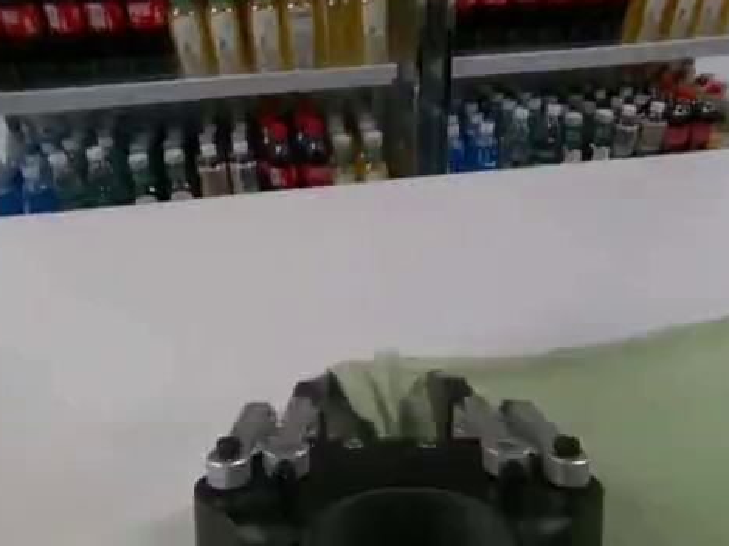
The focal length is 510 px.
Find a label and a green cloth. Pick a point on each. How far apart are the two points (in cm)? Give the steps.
Label: at (64, 13), depth ≈ 91.2 cm
Green cloth: at (701, 405), depth ≈ 21.8 cm
Difference in the image plane ≈ 84.1 cm
Depth difference = 91.2 − 21.8 = 69.4 cm
Straight-line distance = √(difference in the image plane² + depth difference²) = √(84.1² + 69.4²) = 109.0 cm
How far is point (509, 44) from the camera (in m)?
1.100
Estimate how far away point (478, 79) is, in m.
1.304
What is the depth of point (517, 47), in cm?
109.0
